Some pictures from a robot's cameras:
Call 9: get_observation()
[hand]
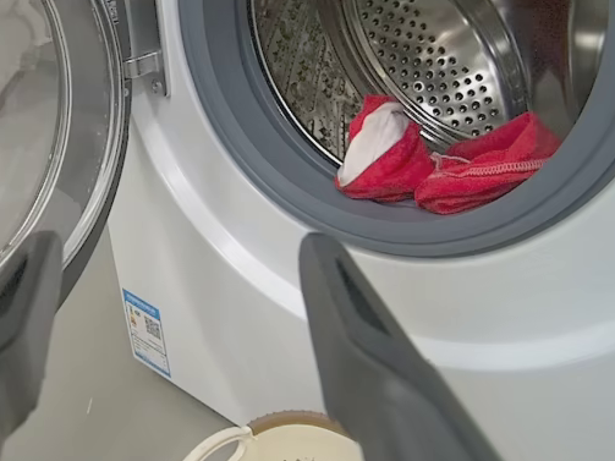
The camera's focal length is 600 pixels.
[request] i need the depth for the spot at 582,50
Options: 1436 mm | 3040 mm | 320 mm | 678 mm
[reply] 678 mm
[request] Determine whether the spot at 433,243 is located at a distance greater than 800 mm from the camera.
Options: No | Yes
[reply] No
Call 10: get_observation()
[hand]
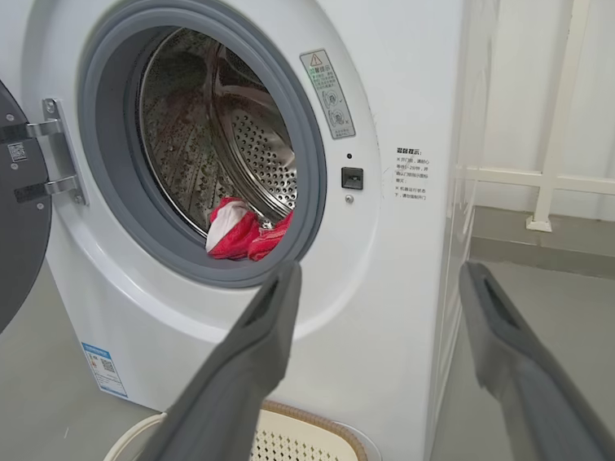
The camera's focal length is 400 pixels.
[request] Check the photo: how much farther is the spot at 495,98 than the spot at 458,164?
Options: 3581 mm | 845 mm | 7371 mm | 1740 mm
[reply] 845 mm
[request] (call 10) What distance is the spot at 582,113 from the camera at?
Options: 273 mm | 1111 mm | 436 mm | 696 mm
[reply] 1111 mm
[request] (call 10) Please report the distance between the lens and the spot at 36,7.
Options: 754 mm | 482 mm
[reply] 482 mm
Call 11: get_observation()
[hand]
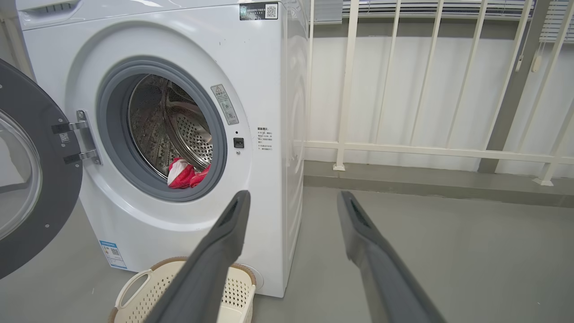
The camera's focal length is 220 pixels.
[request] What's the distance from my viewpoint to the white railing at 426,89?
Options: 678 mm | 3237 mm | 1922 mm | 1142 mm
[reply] 1142 mm
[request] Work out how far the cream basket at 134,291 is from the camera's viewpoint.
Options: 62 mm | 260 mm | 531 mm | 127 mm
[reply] 531 mm
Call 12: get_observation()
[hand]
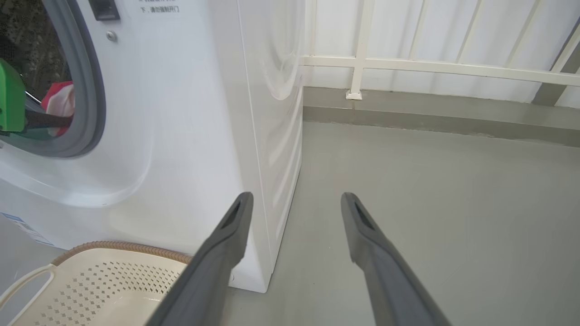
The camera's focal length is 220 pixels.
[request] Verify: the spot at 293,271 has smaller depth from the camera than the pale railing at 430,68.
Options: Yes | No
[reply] Yes
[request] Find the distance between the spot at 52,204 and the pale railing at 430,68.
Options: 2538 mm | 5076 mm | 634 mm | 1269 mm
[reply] 1269 mm
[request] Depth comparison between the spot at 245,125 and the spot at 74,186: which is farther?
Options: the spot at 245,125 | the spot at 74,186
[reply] the spot at 74,186
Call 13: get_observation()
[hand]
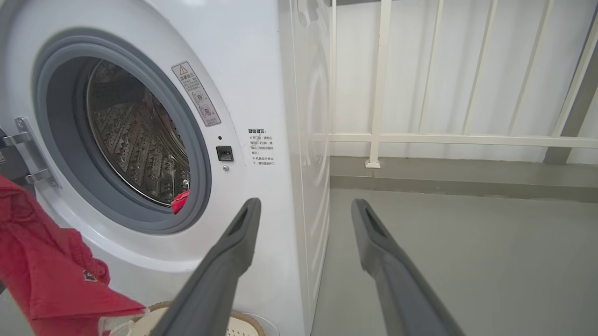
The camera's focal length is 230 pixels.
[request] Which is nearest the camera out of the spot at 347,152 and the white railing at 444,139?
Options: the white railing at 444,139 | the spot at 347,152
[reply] the white railing at 444,139
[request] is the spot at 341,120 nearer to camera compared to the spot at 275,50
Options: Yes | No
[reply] No
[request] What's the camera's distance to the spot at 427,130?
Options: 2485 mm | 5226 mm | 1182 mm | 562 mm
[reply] 1182 mm
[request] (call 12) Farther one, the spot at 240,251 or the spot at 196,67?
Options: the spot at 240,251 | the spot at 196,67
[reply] the spot at 196,67
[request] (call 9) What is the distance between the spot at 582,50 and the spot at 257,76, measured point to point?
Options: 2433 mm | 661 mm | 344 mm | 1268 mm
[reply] 344 mm
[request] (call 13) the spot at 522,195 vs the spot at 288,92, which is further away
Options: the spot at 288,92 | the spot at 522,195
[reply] the spot at 522,195
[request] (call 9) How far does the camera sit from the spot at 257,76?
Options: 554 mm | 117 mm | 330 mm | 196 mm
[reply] 554 mm
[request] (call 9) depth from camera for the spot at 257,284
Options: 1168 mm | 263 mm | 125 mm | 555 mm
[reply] 555 mm
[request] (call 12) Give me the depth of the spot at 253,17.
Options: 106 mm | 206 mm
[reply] 206 mm
